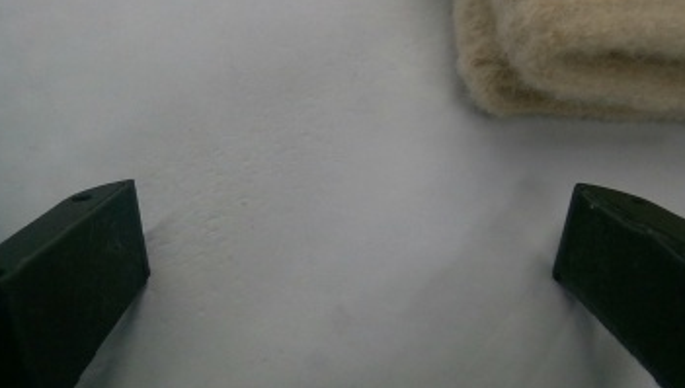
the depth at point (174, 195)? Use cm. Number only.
10

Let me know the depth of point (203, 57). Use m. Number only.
0.12

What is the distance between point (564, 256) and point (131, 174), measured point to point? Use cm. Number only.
10

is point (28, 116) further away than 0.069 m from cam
Yes

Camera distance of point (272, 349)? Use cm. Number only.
9

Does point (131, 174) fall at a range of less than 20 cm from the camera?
Yes

